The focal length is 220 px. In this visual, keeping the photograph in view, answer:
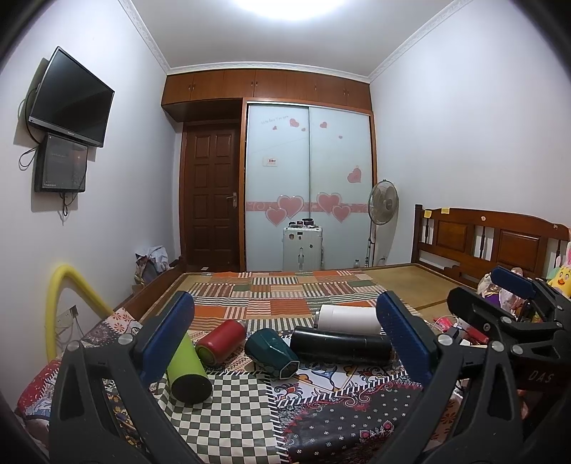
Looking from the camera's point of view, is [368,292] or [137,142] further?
[137,142]

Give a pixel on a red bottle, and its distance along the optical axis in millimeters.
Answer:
(221, 340), 361 millimeters

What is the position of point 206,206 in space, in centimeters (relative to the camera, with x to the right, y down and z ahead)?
(-105.4, -30.6, 278.4)

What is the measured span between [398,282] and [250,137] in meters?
1.97

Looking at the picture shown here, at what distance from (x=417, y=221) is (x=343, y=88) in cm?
180.4

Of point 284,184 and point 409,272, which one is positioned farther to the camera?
point 284,184

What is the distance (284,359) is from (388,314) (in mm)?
271

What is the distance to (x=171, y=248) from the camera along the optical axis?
8.715 feet

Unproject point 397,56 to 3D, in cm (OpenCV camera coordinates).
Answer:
(116.3, -180.6, 152.7)

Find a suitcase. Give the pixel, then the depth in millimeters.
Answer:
(302, 247), 1988 millimeters

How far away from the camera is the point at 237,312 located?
933 millimetres

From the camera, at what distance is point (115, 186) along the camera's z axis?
4.364ft

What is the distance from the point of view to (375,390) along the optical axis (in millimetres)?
265

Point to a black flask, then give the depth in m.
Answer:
[340,344], 0.341 m

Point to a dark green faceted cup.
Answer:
(272, 351)

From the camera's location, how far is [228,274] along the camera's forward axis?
4.795ft

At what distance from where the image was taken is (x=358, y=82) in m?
2.23

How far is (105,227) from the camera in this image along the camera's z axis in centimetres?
121.2

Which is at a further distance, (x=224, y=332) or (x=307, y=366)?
(x=224, y=332)

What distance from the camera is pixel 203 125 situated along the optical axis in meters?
2.66

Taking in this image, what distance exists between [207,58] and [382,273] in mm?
2789

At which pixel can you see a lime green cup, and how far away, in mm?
[187,367], 253 mm

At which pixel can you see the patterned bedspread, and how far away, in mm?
(249,410), 238 mm
